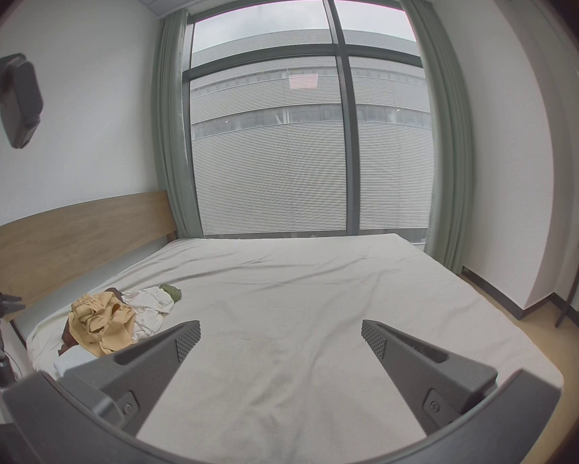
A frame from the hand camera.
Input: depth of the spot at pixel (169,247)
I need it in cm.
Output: 123.7 centimeters
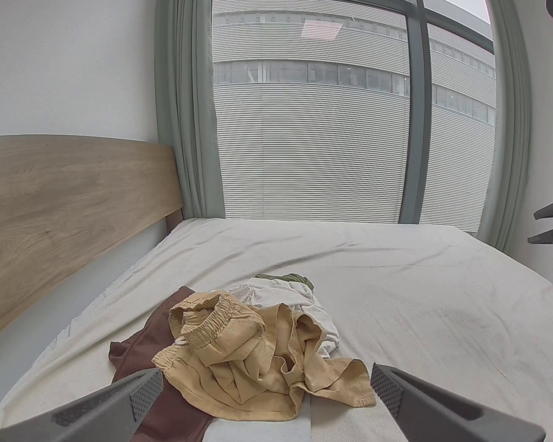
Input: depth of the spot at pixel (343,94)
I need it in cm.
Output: 141.4 centimeters
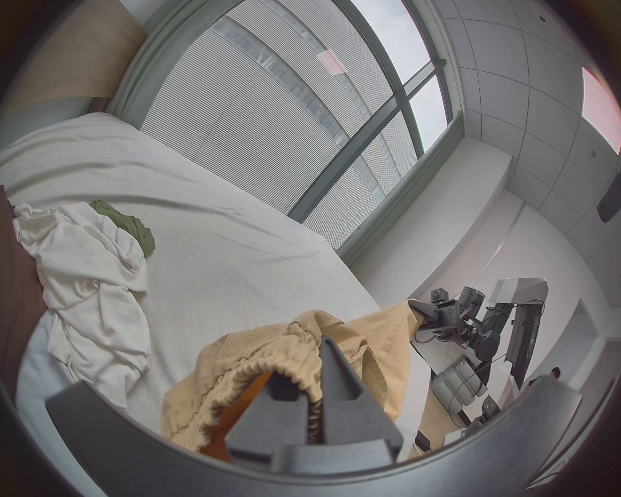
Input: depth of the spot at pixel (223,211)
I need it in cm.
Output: 58.9 centimeters
